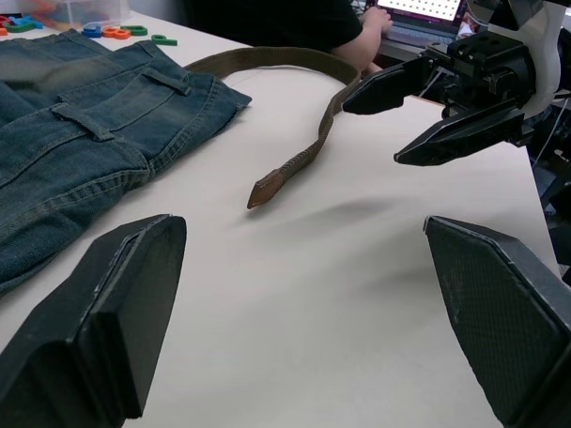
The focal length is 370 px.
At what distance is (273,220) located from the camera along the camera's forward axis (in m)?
0.272

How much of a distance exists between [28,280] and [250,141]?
230 mm

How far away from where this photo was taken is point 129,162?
270mm

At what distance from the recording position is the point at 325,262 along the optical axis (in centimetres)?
24.4

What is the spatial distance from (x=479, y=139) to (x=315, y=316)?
145 millimetres

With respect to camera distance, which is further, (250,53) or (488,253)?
(250,53)

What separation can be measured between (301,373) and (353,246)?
10.6cm

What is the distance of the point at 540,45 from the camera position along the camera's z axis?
8.75 inches

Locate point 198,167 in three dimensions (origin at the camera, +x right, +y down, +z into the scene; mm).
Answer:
(-76, -41, 318)

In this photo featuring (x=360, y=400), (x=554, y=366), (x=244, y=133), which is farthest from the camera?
(x=244, y=133)

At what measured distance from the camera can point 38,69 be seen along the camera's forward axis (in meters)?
0.389

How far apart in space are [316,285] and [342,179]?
13.4 centimetres

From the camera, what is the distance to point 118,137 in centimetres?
28.2

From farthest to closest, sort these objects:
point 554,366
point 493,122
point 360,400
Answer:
point 493,122
point 360,400
point 554,366

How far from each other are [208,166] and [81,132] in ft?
0.330

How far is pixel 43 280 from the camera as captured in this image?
0.202m

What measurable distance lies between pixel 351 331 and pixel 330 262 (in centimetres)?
5.3

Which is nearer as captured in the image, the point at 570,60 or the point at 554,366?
the point at 554,366

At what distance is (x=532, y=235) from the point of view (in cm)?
31.4

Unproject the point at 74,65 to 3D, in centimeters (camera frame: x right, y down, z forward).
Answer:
(-23.2, -16.4, 39.4)

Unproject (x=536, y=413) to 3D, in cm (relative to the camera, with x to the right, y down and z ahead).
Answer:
(4.3, 3.4, 6.2)

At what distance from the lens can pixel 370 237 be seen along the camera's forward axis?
10.70 inches
